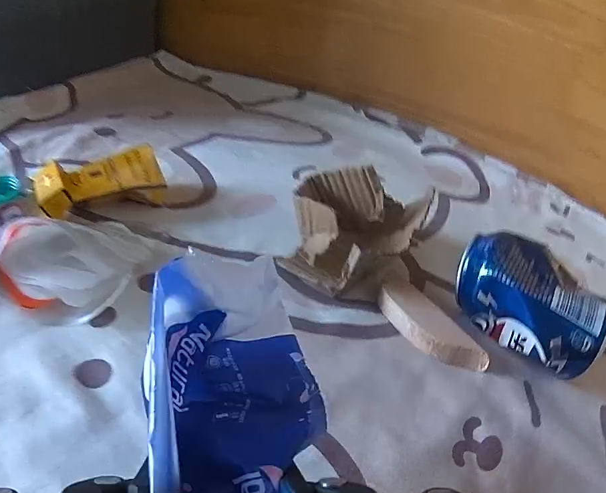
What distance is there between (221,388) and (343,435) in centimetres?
10.7

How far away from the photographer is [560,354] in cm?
26.4

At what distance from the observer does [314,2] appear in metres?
0.597

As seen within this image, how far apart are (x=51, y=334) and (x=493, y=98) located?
520 millimetres

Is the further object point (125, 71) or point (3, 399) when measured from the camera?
point (125, 71)

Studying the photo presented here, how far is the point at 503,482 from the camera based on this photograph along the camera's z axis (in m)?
0.218

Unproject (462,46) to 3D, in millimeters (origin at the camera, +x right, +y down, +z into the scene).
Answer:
(190, -238, 534)

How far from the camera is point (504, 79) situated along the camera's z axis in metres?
0.525

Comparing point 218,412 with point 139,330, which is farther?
point 139,330

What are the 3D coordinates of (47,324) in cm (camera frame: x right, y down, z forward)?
(-14.2, 4.0, 25.0)

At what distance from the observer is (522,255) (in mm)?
302

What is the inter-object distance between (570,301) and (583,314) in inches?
0.45

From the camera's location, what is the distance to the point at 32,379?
215 mm

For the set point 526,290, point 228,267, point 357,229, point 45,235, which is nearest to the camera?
point 228,267

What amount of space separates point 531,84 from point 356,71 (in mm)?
218

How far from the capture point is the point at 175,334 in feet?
0.467

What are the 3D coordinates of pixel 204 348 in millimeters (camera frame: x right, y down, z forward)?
(-30, 31, 147)

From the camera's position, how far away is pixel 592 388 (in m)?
0.289

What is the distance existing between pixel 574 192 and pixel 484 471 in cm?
42.3

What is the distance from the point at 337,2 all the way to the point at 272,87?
0.495 ft

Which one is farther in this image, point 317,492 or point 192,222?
point 192,222

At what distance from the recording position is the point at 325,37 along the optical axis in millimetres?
613

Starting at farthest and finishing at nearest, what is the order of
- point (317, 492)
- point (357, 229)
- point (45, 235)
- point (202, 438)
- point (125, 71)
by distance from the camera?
point (125, 71)
point (357, 229)
point (45, 235)
point (202, 438)
point (317, 492)
